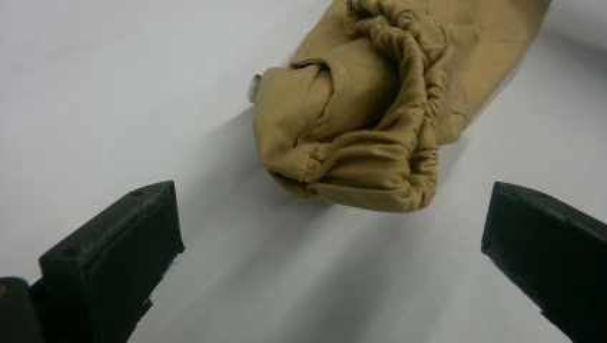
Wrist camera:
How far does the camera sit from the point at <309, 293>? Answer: 13 centimetres.
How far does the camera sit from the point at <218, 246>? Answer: 13 centimetres.
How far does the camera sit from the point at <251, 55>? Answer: 20 centimetres.
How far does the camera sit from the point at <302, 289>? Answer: 13 centimetres.
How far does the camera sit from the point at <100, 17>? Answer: 19 centimetres.
